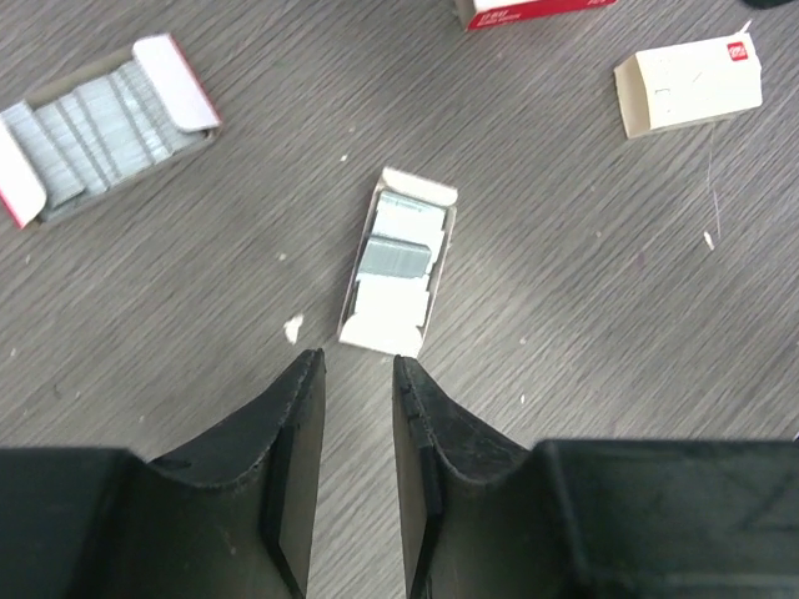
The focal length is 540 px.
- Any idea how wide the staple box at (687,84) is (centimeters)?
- 3.2 centimeters
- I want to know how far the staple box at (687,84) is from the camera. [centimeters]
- 21.5 centimeters
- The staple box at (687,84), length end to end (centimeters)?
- 5.9 centimeters
